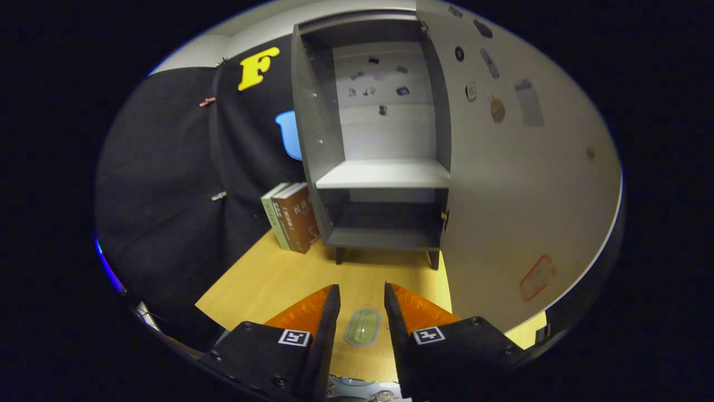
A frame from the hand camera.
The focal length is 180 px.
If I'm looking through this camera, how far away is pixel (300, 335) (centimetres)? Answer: 5.2 centimetres
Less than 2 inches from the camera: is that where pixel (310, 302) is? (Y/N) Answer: N
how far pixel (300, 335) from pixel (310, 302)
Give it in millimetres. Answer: 42 millimetres
